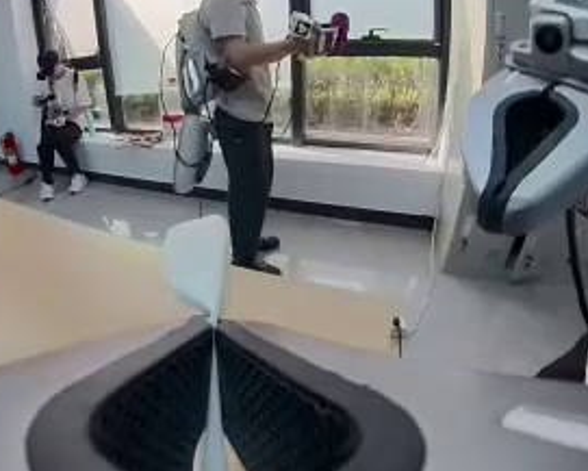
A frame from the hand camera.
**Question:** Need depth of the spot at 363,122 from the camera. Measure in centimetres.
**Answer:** Approximately 220.8 cm

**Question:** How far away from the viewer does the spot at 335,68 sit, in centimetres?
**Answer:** Approximately 202.7 cm

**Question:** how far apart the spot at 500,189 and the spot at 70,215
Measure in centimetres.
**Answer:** Approximately 265.4 cm

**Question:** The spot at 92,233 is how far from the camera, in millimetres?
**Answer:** Approximately 581 mm

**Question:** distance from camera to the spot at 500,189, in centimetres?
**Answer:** Approximately 15.5 cm

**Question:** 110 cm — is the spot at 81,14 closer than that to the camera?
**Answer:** Nope

